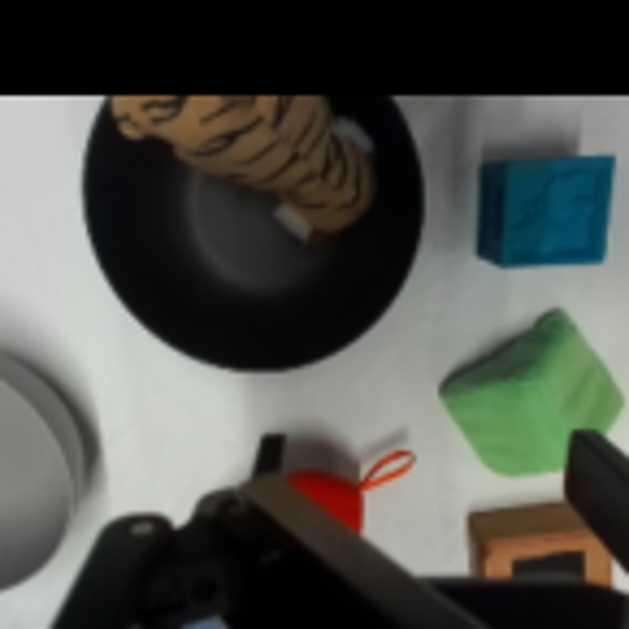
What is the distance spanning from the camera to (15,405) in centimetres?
37.7

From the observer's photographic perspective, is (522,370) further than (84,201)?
Yes

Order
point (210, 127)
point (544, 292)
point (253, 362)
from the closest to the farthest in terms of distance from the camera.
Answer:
point (210, 127) → point (253, 362) → point (544, 292)

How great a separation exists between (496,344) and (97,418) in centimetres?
28.6

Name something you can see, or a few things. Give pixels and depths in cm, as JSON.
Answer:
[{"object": "striped tiger toy", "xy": [258, 153], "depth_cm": 25.1}, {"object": "corner shows", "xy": [535, 540], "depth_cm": 33.7}]

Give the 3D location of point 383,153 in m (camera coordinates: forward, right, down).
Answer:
(0.297, 0.038, -0.087)

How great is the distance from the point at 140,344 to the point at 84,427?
0.079 metres

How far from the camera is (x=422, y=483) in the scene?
37.4cm

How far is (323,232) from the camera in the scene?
0.303m

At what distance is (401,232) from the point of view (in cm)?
29.5

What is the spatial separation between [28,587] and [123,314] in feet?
0.828

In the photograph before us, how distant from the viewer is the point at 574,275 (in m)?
0.341

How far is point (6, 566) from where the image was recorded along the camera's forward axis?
36.1 centimetres

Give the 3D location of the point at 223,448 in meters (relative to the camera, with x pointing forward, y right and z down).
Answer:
(0.376, -0.067, 0.098)

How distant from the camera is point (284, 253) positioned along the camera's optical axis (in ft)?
1.128

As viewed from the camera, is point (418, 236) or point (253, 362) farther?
point (253, 362)

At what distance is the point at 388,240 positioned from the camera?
0.306 metres

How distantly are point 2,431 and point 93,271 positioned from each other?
14.4 centimetres
